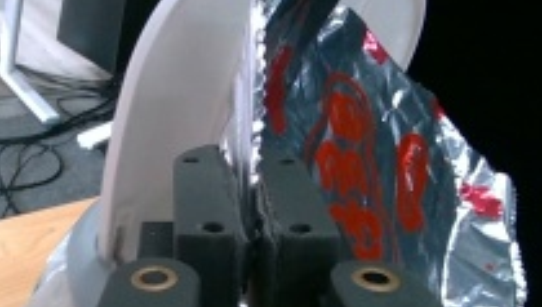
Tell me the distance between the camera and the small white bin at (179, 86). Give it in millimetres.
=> 174
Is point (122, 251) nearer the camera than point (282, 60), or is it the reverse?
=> point (282, 60)
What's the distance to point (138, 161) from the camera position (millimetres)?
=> 179
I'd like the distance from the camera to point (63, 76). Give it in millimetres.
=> 2174
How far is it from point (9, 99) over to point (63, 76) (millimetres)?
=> 310
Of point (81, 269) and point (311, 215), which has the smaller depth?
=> point (311, 215)
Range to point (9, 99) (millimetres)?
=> 1904
